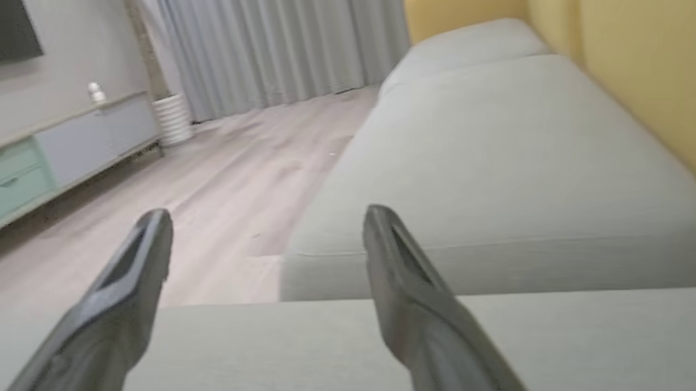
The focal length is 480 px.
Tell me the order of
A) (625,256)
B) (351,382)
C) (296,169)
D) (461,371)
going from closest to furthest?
(461,371) → (351,382) → (625,256) → (296,169)

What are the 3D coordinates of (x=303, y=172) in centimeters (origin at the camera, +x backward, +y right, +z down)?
(-218.9, -20.9, -10.7)

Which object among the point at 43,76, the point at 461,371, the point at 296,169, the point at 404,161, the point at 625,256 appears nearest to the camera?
the point at 461,371

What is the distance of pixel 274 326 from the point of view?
476mm

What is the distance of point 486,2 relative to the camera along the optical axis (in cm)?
266.4

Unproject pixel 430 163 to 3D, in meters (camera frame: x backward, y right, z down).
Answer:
(-0.835, 0.135, -0.054)

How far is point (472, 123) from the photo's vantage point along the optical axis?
3.257 ft

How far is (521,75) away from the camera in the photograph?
1292 mm

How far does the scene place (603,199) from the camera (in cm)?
63.9

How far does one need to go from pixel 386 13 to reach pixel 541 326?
11.800 ft

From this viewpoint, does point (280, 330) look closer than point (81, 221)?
Yes

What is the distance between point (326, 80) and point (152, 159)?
5.168 ft

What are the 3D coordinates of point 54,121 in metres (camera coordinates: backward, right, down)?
(-2.340, -1.583, -0.405)

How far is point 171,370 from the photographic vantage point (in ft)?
1.412

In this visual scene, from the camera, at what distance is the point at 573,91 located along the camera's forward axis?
42.26 inches

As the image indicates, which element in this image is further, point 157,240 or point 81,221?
point 81,221

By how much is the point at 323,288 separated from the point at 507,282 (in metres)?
0.236

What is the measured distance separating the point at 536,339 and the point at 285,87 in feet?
12.660

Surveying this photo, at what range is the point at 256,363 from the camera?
1.377ft

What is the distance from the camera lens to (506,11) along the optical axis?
264.7 centimetres

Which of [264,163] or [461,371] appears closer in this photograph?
[461,371]

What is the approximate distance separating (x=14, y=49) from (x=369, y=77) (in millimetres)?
2542

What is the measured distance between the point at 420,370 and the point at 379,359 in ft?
1.098
